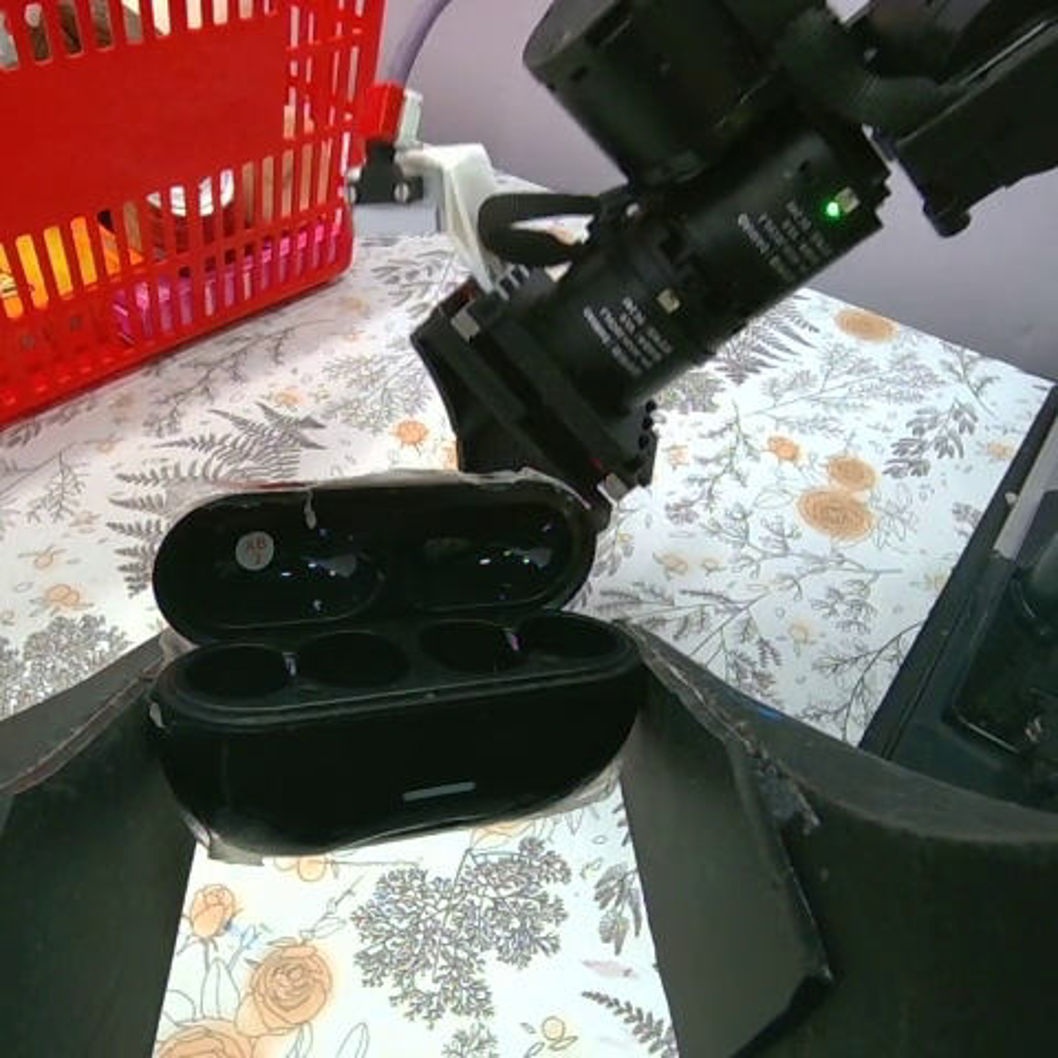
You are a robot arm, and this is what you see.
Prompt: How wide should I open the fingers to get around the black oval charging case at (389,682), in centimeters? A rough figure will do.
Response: Approximately 6cm.

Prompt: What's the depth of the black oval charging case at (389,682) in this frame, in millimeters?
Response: Approximately 114mm.

